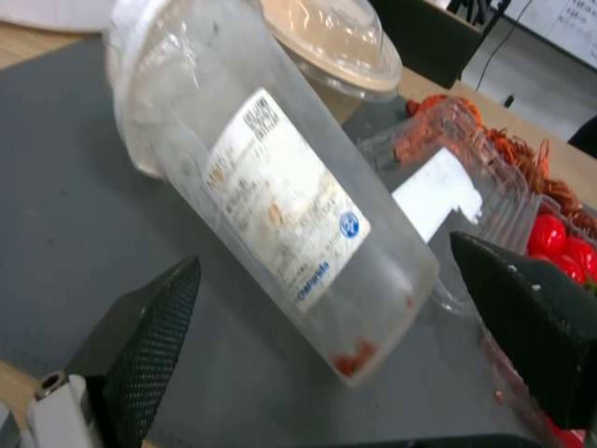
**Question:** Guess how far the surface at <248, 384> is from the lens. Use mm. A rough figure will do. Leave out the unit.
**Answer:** 128

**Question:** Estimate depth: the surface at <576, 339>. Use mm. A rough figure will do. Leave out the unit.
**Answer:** 67

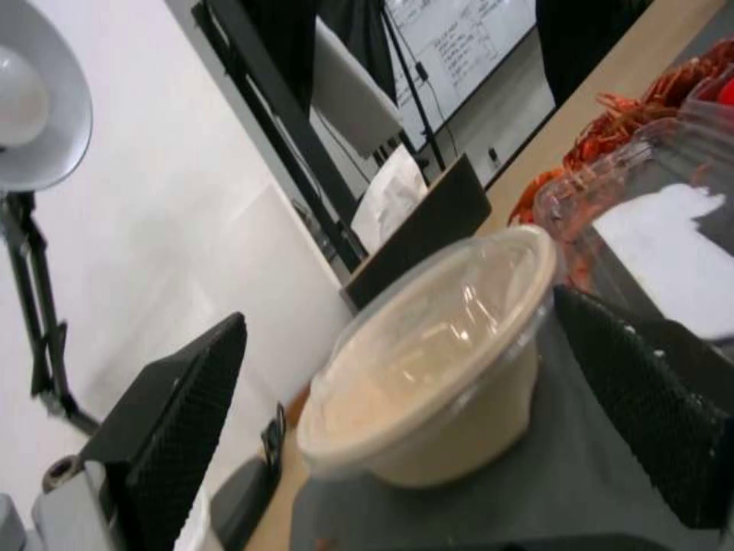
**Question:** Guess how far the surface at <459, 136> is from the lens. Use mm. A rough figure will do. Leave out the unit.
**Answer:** 2813

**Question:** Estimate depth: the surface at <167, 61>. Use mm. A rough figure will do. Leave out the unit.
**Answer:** 551

